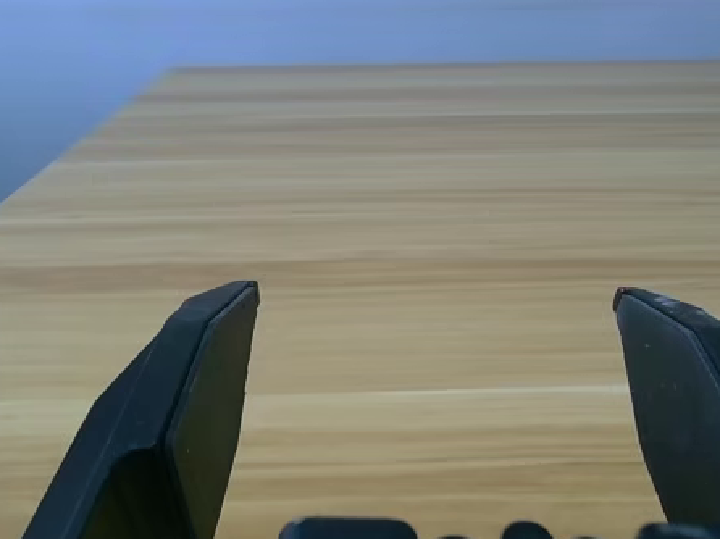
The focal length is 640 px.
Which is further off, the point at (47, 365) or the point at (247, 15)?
the point at (247, 15)
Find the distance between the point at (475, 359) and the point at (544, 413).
4.9 cm
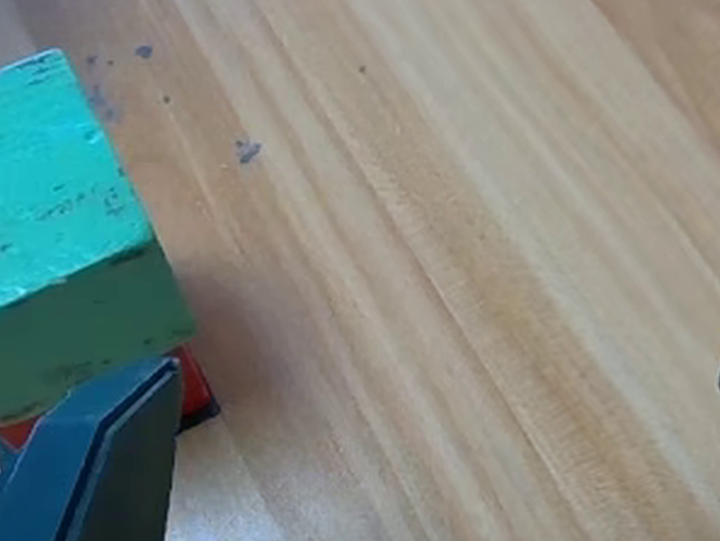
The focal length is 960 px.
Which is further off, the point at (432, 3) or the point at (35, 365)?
the point at (432, 3)
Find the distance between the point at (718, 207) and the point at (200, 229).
12.6 cm
